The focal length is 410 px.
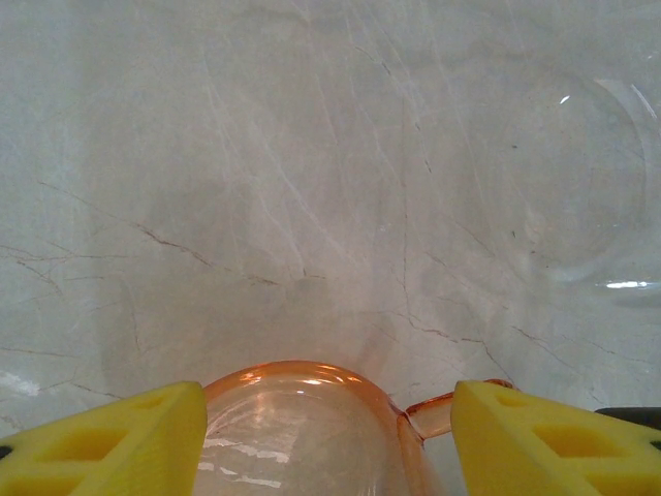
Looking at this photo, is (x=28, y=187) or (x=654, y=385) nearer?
(x=28, y=187)

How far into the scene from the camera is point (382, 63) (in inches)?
5.77

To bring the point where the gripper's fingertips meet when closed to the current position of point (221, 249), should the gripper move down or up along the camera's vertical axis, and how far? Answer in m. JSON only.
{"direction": "up", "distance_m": 0.035}

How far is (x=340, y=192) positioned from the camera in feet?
0.479

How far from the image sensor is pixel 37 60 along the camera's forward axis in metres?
0.117

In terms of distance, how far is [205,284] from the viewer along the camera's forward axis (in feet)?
0.444

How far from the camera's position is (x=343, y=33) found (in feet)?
0.464

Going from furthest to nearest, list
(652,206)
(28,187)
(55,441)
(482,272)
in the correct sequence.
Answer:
1. (652,206)
2. (482,272)
3. (28,187)
4. (55,441)

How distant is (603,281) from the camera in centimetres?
18.5

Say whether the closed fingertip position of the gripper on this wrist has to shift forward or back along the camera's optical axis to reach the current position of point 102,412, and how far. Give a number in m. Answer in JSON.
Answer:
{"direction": "back", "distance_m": 0.019}

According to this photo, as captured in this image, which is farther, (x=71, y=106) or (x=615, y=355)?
(x=615, y=355)

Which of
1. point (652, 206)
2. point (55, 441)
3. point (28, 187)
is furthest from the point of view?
point (652, 206)

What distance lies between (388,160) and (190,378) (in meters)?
0.104

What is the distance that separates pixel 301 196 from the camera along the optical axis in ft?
0.466

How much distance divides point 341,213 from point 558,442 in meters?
0.096

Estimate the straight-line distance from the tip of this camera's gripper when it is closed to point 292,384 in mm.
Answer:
56

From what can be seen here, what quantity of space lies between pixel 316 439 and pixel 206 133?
0.376ft

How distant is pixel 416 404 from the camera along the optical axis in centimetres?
16.2

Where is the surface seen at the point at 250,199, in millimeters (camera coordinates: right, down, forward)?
(-25, -17, 137)

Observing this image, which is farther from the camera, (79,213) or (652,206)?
(652,206)

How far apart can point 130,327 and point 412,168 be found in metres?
0.113

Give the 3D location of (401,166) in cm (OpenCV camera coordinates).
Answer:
(2.9, -3.1, 15.2)

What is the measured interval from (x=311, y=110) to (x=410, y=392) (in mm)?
114

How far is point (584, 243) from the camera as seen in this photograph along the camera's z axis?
180 millimetres

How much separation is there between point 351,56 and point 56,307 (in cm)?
12.8

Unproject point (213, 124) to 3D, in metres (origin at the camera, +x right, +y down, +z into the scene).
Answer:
(-0.036, -0.041, 0.132)

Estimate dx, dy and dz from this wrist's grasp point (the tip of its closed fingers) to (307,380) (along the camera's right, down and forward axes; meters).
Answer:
(-0.007, 0.013, 0.055)
